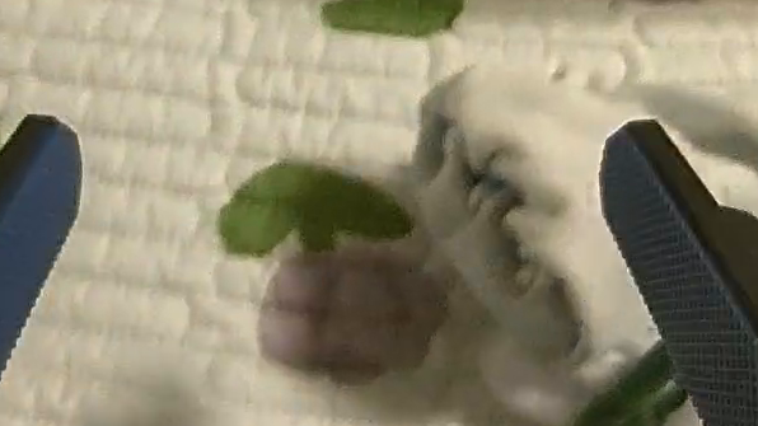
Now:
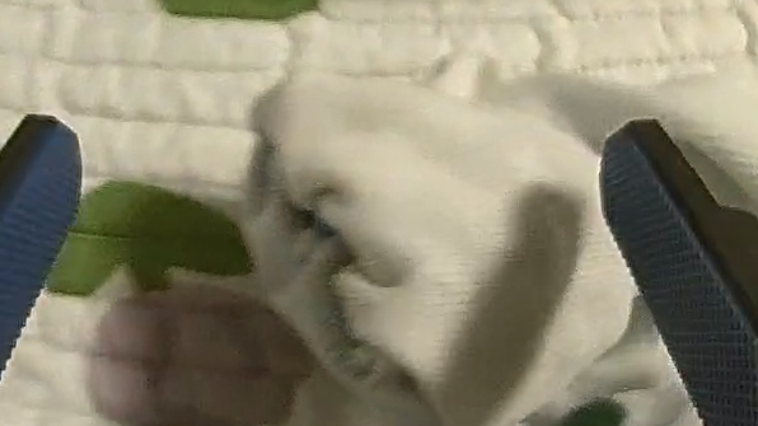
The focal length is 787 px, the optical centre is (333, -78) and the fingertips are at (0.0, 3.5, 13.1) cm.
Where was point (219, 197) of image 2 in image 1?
[377, 175]
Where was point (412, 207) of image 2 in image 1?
[566, 162]
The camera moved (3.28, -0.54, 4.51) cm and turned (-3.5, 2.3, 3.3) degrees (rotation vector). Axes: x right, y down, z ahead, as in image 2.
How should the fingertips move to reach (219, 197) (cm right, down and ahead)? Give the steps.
In image 1: (377, 175)
Lens distortion: small
Corrected for the turn = (377, 175) rotated by (3.5, -2.3, -3.3) degrees = (358, 121)
Parallax in x = 358 - 219 = 139 px
Pixels from centre = 358 - 333 = 25 px
Depth = (focal length × move right - pixels from centre × move ahead) / parallax = (787 × 3.28 - 25 × 4.51) / 139 = (2581.36 - 112.75) / 139 = 2468.61 / 139 = 17.8 cm
Right of the camera ≈ -2.7 cm
Down from the camera ≈ 6.6 cm
From the fingertips = (right, down, depth) - fingertips = (-2.7, 6.6, 17.8) - (0.0, 3.5, 13.1) = (-2.7, 3.1, 4.7) cm
Is that point where the fingertips would close? no
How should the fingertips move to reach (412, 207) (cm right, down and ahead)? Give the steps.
In image 1: (566, 162)
Lens distortion: too large to triangulate
Depth by eye ≈ 11.6 cm
Right of the camera ≈ 1.2 cm
Down from the camera ≈ 4.4 cm
From the fingertips = (right, down, depth) - fingertips = (1.2, 4.4, 11.6) - (0.0, 3.5, 13.1) = (1.2, 0.9, -1.5) cm
Is that point where the fingertips would close? yes
